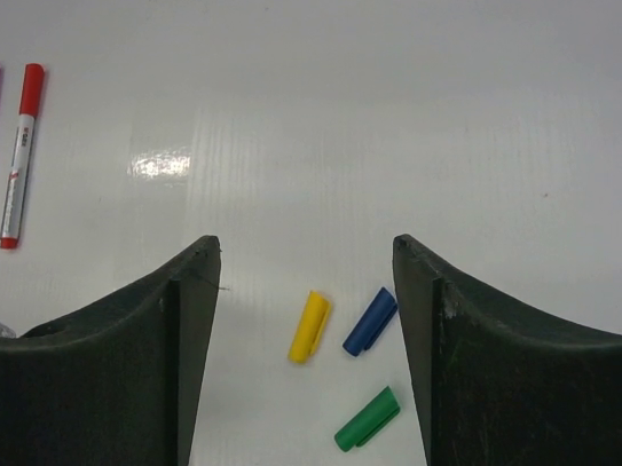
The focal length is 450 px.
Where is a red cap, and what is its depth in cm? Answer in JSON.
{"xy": [34, 71], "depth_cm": 34.2}
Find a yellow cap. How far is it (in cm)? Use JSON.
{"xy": [309, 329], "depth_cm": 26.2}
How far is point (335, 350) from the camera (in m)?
0.26
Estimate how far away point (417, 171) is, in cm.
27.9
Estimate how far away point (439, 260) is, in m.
0.12
